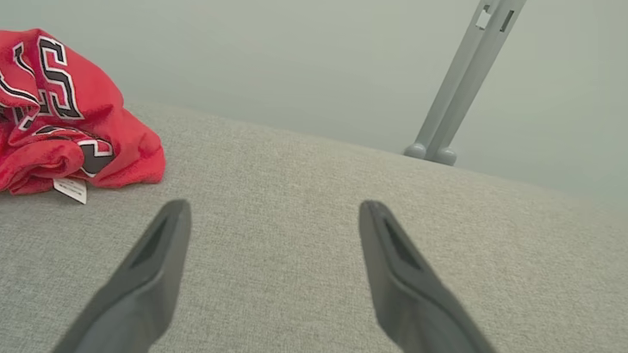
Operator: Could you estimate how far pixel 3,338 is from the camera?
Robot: Close to 0.191m.
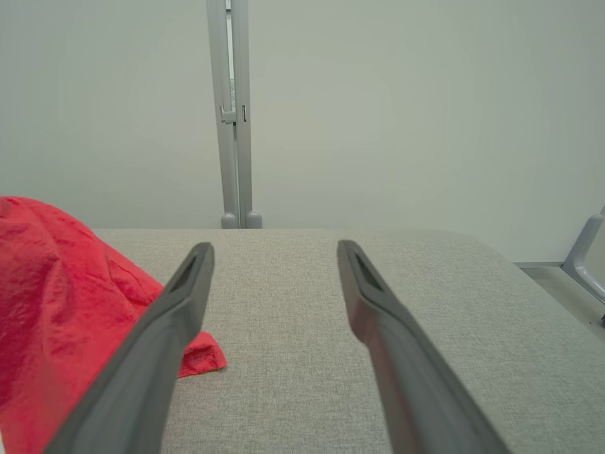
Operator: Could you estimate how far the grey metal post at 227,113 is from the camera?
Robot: Close to 0.631m.
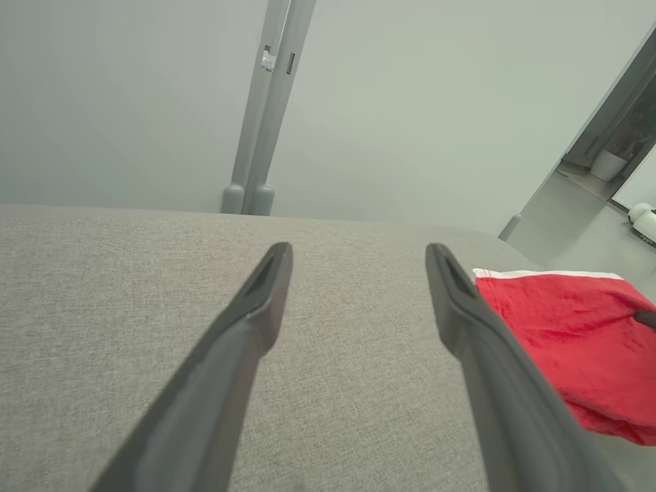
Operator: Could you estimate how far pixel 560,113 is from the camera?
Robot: Close to 0.866m.
